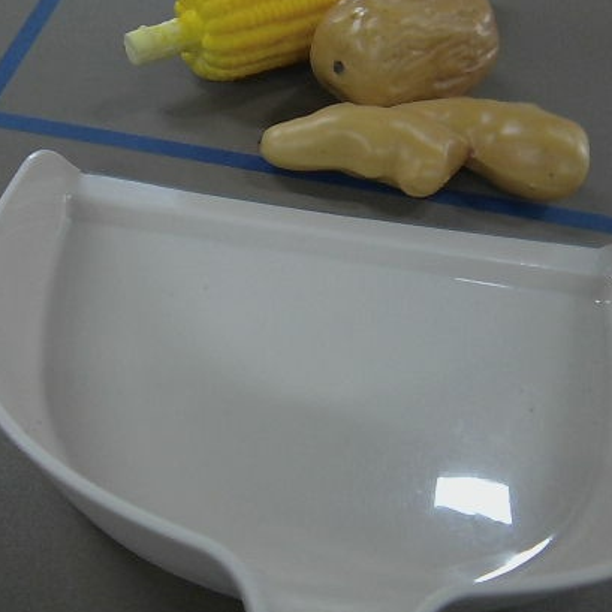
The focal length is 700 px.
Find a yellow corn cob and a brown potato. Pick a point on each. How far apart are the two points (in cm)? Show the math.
Yellow corn cob: at (249, 14), depth ≈ 30.2 cm
Brown potato: at (410, 38), depth ≈ 28.8 cm
Gap across the image ≈ 6.8 cm
Depth gap = 30.2 - 28.8 = 1.4 cm
Distance = √(gap across the image² + depth gap²) = √(6.8² + 1.4²) = 6.9 cm
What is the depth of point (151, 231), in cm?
27.4
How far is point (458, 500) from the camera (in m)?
0.22
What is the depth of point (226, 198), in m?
0.29
